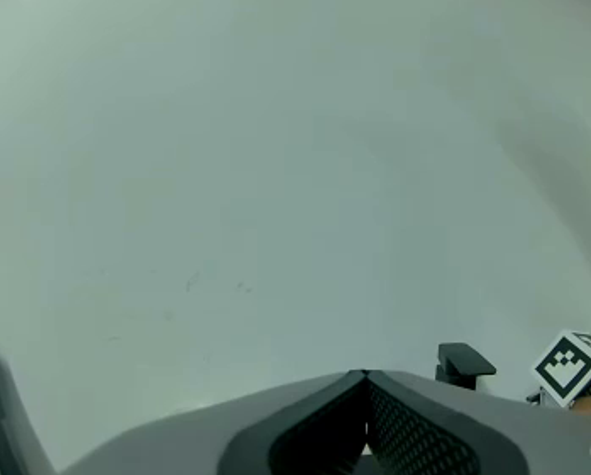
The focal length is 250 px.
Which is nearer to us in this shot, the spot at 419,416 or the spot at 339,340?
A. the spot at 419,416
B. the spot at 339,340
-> A. the spot at 419,416
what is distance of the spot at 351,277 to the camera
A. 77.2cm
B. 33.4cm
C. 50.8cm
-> B. 33.4cm
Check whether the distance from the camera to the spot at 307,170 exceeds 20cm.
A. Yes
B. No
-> A. Yes
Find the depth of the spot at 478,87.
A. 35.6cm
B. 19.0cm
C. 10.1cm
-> A. 35.6cm
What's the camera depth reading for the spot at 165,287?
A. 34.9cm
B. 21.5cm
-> A. 34.9cm
